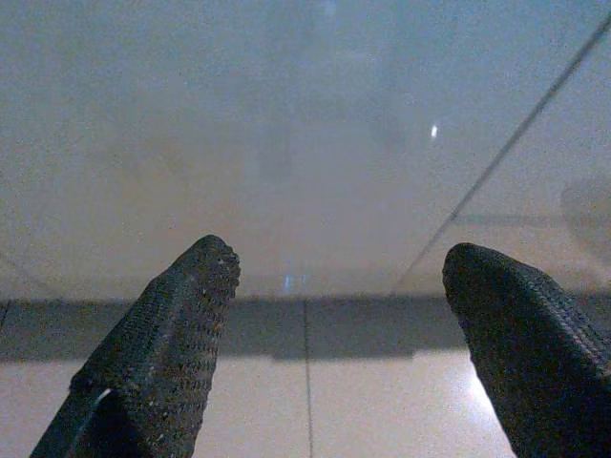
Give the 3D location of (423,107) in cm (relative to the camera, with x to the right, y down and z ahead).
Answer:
(8.7, -9.2, 29.2)

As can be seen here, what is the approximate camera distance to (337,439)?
0.647 metres

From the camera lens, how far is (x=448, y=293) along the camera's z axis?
0.336 ft

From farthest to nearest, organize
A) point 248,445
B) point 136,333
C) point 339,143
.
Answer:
point 248,445 → point 339,143 → point 136,333

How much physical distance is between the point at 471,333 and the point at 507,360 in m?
0.015

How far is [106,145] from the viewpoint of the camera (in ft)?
1.010

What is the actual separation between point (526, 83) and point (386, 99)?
0.101 meters

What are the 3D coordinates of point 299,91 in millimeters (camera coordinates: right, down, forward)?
(-7, -96, 269)

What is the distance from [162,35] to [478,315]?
230 millimetres

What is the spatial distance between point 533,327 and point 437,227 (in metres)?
0.406

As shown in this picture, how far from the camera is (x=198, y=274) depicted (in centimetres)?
8.2

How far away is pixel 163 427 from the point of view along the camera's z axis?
63 mm

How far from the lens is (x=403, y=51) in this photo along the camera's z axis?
0.811 feet

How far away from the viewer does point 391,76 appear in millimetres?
265

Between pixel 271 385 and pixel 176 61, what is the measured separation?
582 millimetres

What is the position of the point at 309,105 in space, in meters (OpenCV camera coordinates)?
(0.001, -0.090, 0.282)

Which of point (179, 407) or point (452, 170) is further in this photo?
point (452, 170)

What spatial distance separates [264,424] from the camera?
25.58 inches

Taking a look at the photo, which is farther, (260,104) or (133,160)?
(133,160)

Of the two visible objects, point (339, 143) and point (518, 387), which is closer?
point (518, 387)

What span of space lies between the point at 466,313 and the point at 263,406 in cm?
64.8

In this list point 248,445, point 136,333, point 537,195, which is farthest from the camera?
point 248,445

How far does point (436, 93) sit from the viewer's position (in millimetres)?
281
